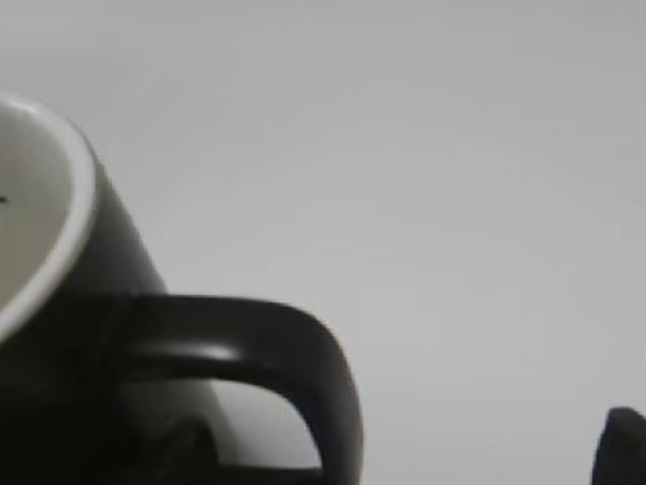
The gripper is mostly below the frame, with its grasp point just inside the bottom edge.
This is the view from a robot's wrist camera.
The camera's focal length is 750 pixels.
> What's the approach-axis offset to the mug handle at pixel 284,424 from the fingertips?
~5.2 centimetres
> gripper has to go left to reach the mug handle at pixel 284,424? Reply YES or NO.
YES
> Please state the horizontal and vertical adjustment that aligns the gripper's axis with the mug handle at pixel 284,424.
left 2.9 centimetres; down 2.3 centimetres
